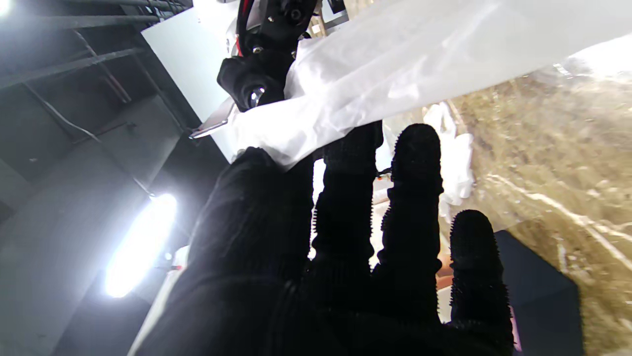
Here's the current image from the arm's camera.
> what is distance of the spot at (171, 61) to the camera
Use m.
3.37
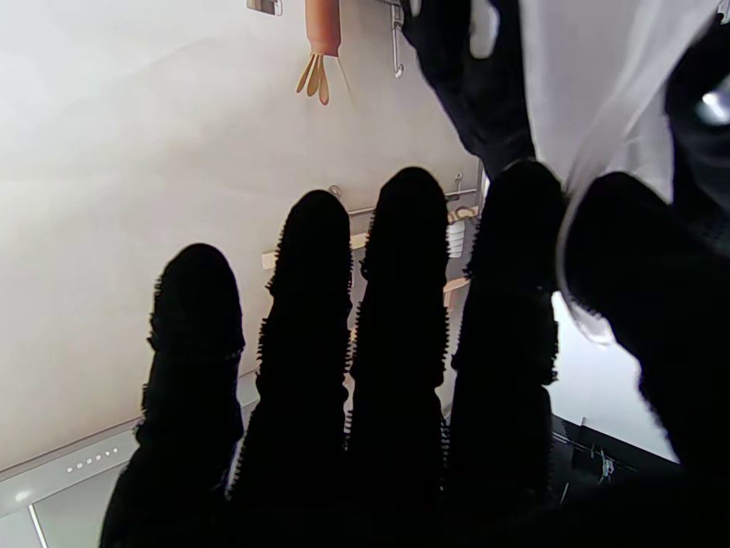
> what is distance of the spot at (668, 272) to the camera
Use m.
0.06
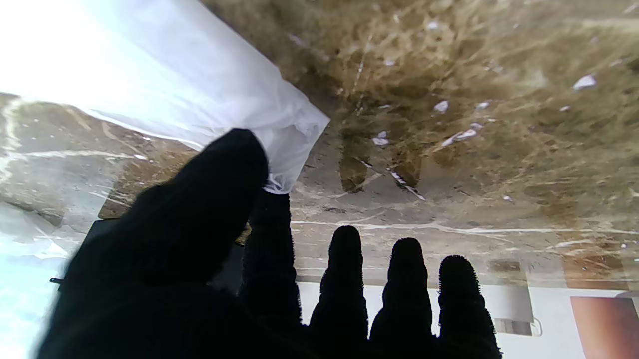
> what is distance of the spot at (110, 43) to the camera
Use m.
0.09
